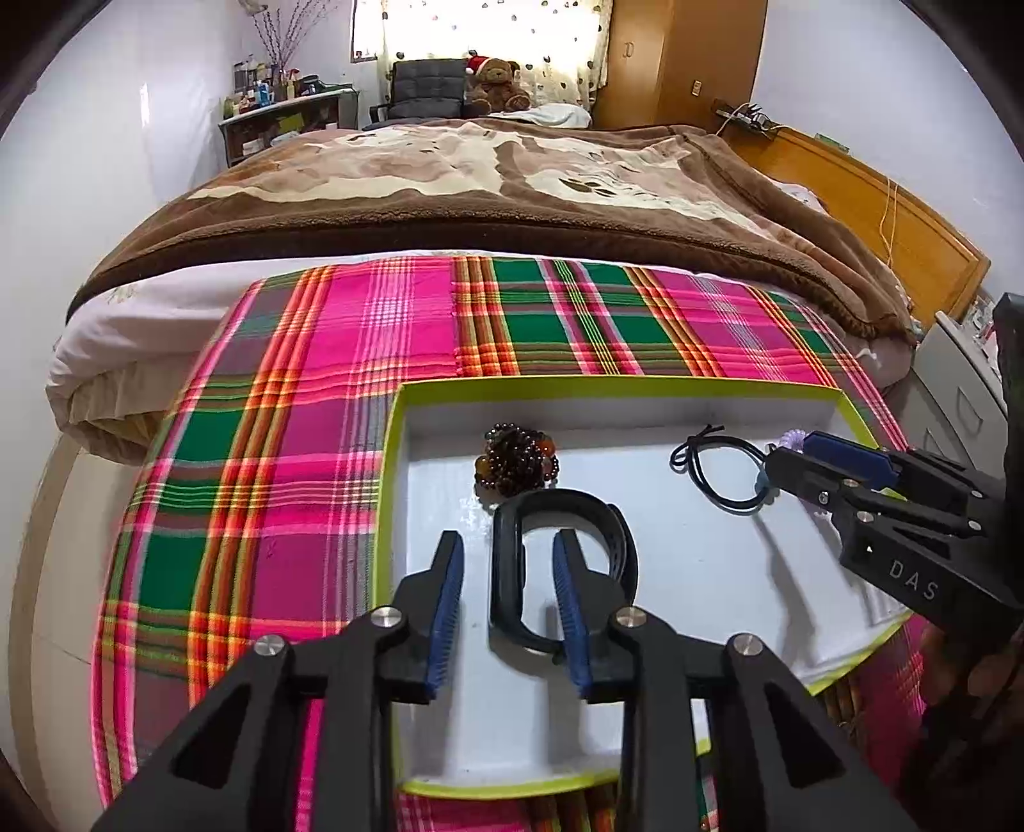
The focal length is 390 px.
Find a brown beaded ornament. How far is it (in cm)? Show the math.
Pixel: (517, 460)
Endpoints: (483, 453), (557, 474)
Apparent size = √((557 - 483)² + (474 - 453)²) = 77 px
Physical size ≈ 3.3 cm
Depth = focal length × physical size / apparent size = 390 × 3.3 / 77 = 16.7 cm
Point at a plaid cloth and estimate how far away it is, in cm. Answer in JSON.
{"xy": [247, 536], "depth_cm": 14.0}
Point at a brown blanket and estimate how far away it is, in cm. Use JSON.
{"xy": [648, 194], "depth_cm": 71.9}
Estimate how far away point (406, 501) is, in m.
0.159
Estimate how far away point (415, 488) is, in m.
0.165
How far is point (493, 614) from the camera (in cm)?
11.9
